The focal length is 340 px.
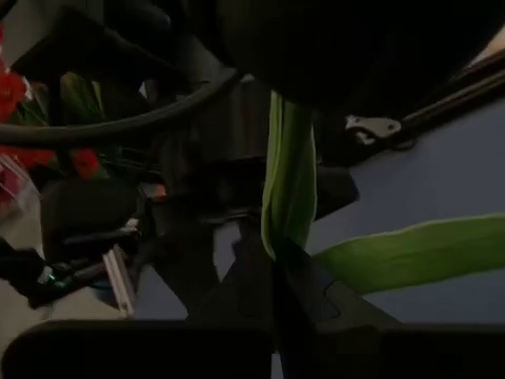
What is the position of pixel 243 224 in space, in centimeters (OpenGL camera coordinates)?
(-0.6, -2.1, -20.3)

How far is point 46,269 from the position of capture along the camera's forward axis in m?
0.64

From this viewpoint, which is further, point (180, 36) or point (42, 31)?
point (180, 36)

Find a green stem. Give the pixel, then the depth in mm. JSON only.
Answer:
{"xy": [289, 189], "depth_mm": 92}

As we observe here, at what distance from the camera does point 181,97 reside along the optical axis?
0.20 metres

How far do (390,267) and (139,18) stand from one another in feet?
0.57

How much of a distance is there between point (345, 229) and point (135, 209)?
0.29 meters

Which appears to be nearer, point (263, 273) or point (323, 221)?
point (263, 273)

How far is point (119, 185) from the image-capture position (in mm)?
166

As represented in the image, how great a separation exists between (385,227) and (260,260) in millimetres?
330

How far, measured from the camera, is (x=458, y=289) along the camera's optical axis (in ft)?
0.97

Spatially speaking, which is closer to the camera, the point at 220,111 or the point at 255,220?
the point at 220,111

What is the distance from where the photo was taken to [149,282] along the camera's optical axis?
1.712 ft

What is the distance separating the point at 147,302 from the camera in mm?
489

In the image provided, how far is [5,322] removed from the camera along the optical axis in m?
2.46

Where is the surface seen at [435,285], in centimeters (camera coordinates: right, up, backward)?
(16.3, -8.6, -30.9)

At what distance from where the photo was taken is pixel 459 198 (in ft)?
1.19

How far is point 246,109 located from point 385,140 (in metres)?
0.36
